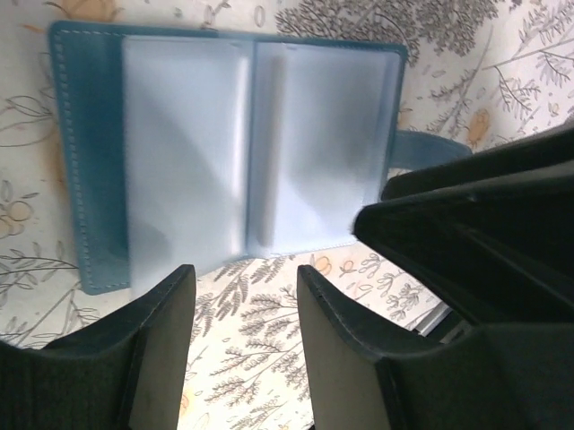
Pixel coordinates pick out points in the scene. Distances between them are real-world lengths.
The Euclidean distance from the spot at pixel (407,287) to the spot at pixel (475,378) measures 24.6 centimetres.
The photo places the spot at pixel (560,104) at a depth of 27.9 centimetres.
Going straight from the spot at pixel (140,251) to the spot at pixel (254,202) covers 5.5 centimetres.
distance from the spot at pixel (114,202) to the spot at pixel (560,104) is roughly 29.5 centimetres
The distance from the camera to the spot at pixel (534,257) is 12.5 centimetres.
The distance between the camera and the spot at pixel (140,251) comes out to 15.8 centimetres.
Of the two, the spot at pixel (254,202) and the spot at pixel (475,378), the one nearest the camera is the spot at pixel (475,378).
